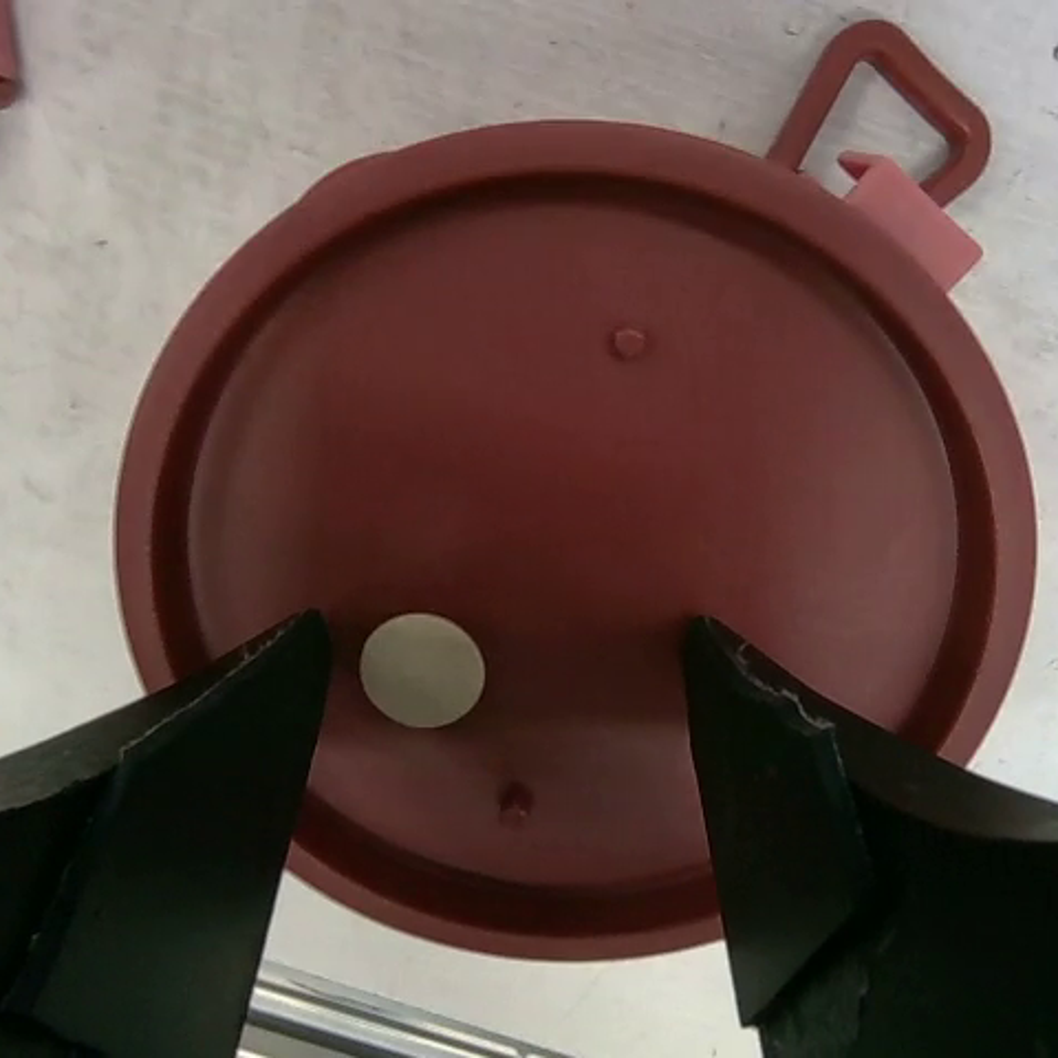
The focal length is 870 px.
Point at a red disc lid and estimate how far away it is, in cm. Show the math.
Position in the image: (567, 386)
Edge pixels: (332, 692), (920, 273)
Span in pixels = √((920 - 332)² + (692 - 273)²) = 722 px
True span ≈ 11.6 cm
Distance = focal length · true span / span in pixels = 870 · 11.6 / 722 = 14.0 cm
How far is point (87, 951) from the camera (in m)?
0.072
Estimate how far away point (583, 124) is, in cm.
11.5
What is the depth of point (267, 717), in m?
0.119
